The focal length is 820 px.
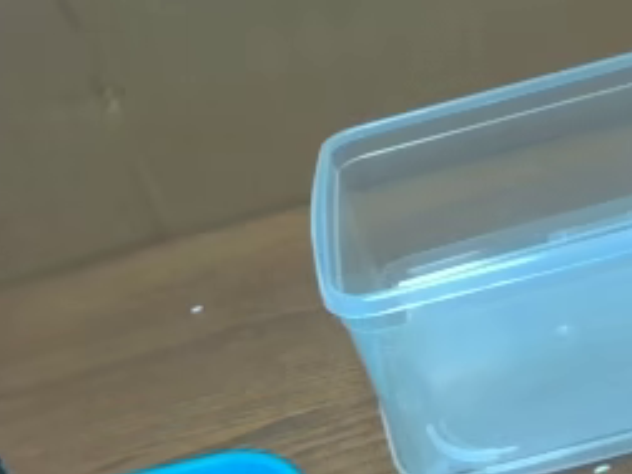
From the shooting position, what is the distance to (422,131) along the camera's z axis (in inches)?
17.28

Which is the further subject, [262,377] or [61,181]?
[61,181]

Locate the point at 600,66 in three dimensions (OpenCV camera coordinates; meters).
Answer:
(0.155, -0.092, 0.425)

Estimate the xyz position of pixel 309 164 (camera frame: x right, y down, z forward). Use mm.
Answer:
(-3, -57, 635)

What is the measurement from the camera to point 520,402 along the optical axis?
32.3 centimetres

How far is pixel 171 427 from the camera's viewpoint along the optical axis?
17.57 inches

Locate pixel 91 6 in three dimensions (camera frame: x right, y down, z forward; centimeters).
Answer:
(-15.4, -16.0, 57.5)

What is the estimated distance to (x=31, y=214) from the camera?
2.156 ft

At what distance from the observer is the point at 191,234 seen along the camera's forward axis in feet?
2.180

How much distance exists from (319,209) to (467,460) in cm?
12.6

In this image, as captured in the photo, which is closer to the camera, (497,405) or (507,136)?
(497,405)

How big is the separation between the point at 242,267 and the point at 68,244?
0.553 ft

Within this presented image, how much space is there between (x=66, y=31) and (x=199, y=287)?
202 mm

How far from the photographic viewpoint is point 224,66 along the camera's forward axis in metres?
0.596

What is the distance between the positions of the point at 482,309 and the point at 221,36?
361mm

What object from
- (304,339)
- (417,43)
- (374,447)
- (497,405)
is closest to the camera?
(497,405)

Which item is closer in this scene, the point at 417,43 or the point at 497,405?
the point at 497,405

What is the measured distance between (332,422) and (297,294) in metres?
0.134

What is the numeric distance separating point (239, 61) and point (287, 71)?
0.115 feet

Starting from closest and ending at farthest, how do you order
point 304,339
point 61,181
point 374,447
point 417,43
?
point 374,447, point 304,339, point 417,43, point 61,181

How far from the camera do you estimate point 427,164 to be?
44.8cm

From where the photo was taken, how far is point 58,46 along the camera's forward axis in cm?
58.9

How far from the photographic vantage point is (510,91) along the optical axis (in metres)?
0.434
